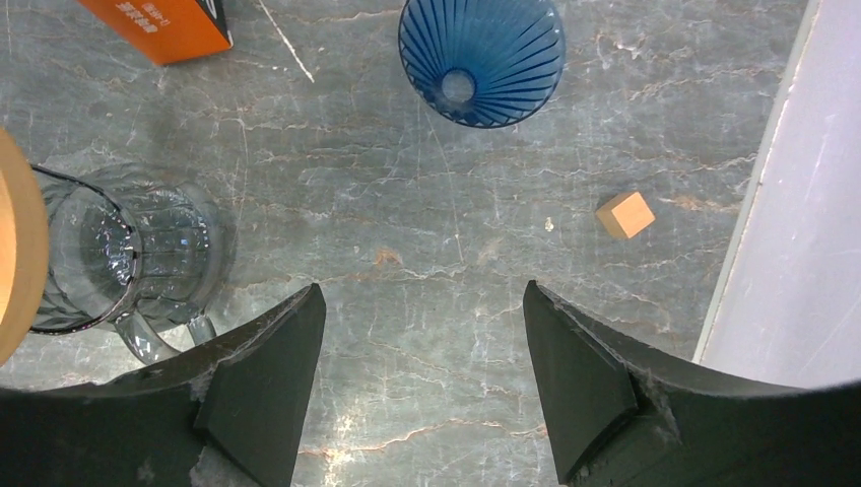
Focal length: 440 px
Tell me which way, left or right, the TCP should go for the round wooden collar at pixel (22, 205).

Going by the photo, left.

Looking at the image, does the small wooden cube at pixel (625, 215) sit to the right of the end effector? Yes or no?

Yes

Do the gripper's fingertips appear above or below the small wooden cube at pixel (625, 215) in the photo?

In the photo, the gripper's fingertips are below the small wooden cube at pixel (625, 215).

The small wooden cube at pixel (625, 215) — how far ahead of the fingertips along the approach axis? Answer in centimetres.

13.2 cm from the fingertips.

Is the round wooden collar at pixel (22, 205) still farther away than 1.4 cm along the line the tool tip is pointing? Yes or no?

Yes

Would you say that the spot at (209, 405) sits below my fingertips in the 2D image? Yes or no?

Yes.

